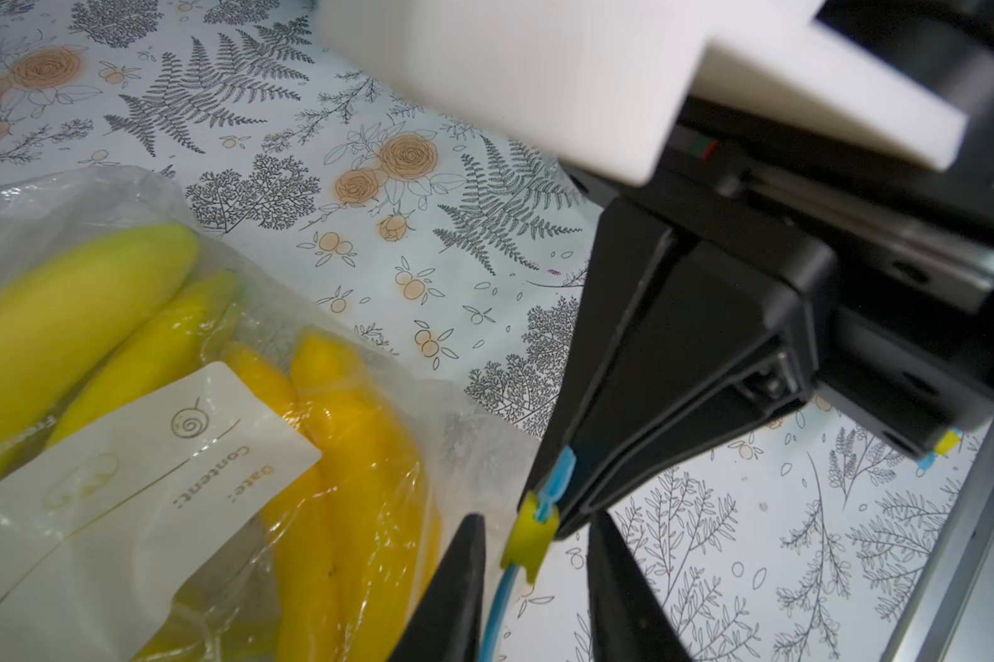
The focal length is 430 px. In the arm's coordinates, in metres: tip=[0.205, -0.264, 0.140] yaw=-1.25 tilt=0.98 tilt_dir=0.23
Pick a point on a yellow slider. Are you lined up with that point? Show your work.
Yellow slider: at (531, 538)
Going straight down, the gripper lands at: (530, 531)
Offset right in the image ≈ 0.001 m
Offset up in the image ≈ -0.001 m
Image right, in the arm's axes = (cos(yaw), sin(yaw)) = (cos(-1.25), sin(-1.25)) = (0.315, -0.949)
Image up, in the arm's axes = (-sin(yaw), cos(yaw)) = (0.949, 0.315)
Move = offset right × image right + offset up × image up = 0.001 × (0.315, -0.949) + (-0.001) × (0.949, 0.315) = (-0.001, -0.001) m
New position = tip + move = (0.205, -0.264) + (-0.001, -0.001) = (0.204, -0.265) m
Distance to move = √((-0.001)² + (-0.001)²) = 0.001 m
Lined up (within 0.02 m)? 0.001 < 0.02, so yes
